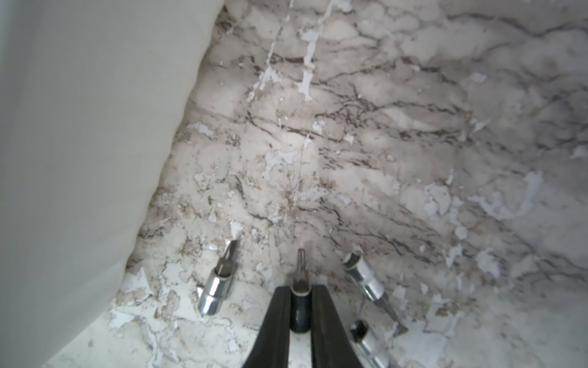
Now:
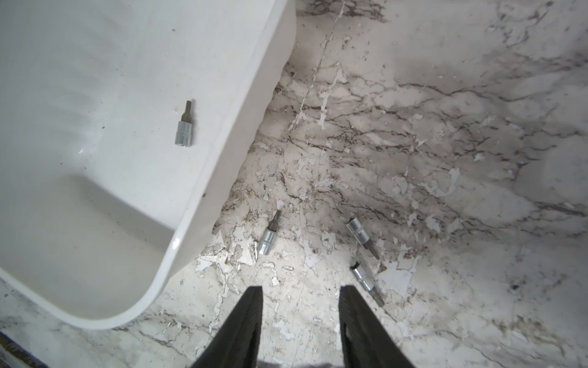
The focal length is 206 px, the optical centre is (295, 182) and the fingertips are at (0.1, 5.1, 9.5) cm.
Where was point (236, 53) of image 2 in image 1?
out of view
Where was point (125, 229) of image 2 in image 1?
out of view
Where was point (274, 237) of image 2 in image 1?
[228, 282]
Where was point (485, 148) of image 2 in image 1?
out of view
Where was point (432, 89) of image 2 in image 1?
[510, 24]
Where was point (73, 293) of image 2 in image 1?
out of view
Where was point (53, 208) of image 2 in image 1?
out of view
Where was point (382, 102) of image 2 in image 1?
[416, 49]
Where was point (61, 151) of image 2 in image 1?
out of view
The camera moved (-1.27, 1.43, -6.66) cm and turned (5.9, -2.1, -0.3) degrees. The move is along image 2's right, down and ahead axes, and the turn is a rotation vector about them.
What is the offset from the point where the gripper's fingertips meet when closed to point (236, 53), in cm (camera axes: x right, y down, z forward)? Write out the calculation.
In image 1: out of view, so can't triangulate
Estimated depth ≈ 16.2 cm
Right of the camera ≈ -4.7 cm
Down from the camera ≈ -9.5 cm
Offset = (right, down, depth) - fingertips = (-4.7, -9.5, 16.2) - (0.1, 5.1, 9.5) = (-4.8, -14.6, 6.7) cm
Would closing now pinch that exact spot? no
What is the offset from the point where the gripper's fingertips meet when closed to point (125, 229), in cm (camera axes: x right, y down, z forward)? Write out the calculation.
In image 1: out of view, so can't triangulate
Estimated depth ≈ 18.0 cm
Right of the camera ≈ -14.9 cm
Down from the camera ≈ 3.8 cm
Offset = (right, down, depth) - fingertips = (-14.9, 3.8, 18.0) - (0.1, 5.1, 9.5) = (-15.0, -1.3, 8.5) cm
Would closing now pinch that exact spot? no
